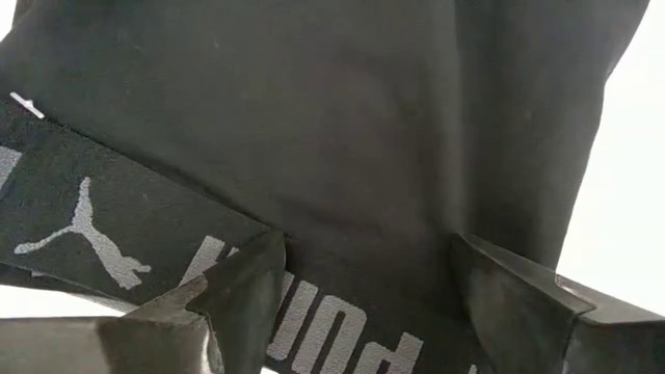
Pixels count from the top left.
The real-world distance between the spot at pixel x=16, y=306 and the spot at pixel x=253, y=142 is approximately 3.8 in.
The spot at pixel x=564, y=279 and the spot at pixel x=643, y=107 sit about 4.3 in from each other.
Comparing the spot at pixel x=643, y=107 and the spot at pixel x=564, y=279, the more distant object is the spot at pixel x=643, y=107.
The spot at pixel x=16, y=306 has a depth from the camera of 4.4 in.
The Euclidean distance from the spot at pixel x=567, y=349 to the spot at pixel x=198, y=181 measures 4.1 in.
